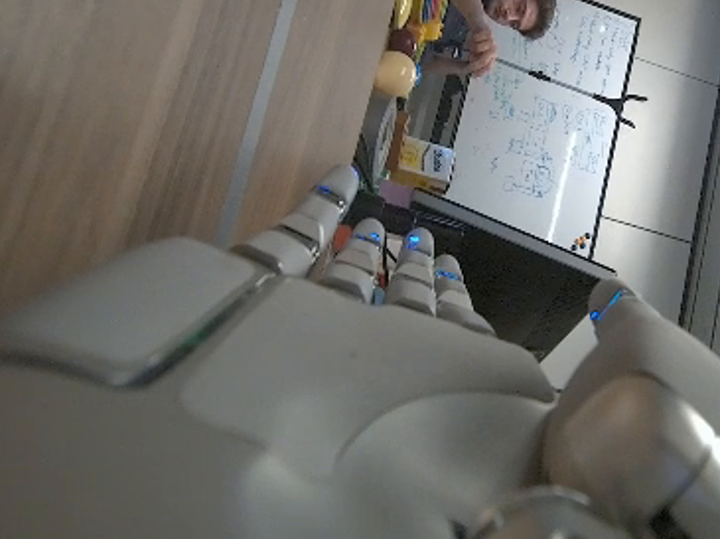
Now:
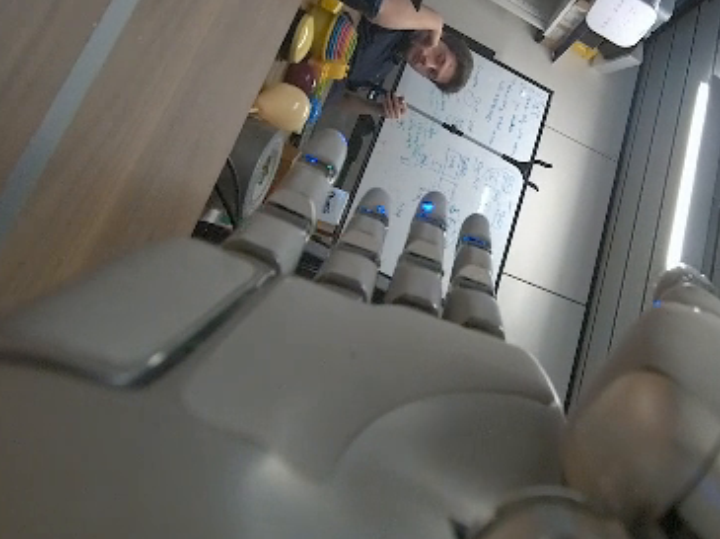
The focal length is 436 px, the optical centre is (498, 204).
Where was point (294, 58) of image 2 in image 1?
[398, 24]
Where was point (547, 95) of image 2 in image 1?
[634, 24]
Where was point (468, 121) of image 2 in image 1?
[553, 65]
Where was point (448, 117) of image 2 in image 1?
[533, 64]
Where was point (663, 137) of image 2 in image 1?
out of view
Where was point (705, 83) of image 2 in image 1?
out of view
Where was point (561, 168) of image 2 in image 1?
[655, 100]
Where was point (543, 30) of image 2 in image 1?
out of view
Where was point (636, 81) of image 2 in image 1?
out of view
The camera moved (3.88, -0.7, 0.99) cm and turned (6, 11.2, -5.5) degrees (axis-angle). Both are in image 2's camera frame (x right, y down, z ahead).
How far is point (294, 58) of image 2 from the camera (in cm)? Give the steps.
In image 1: (398, 24)
Lens distortion: small, but non-square pixels can throw off triangulation
Depth by eye ≈ 63.8 cm
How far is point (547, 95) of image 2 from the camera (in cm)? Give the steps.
In image 1: (634, 24)
Lens distortion: small, but non-square pixels can throw off triangulation
Depth by eye ≈ 215.8 cm
